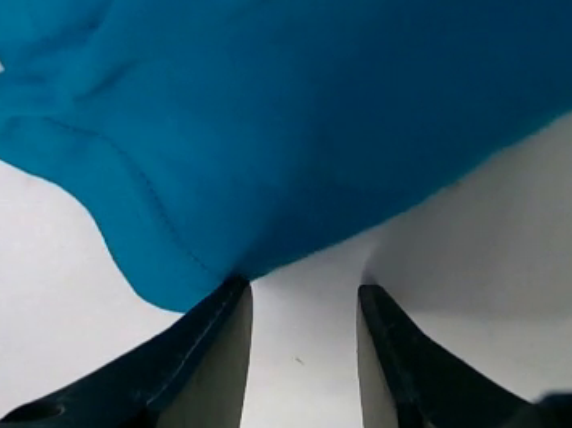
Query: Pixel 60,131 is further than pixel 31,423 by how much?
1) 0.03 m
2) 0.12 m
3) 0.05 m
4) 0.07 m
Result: 4)
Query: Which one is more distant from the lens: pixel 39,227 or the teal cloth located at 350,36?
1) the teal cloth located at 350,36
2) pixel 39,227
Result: 2)
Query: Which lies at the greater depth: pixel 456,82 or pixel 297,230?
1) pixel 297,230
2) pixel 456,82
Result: 1)
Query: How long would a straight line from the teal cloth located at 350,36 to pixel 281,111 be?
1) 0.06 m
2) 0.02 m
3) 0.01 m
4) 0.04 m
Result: 2)
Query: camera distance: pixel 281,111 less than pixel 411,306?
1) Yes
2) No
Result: 1)
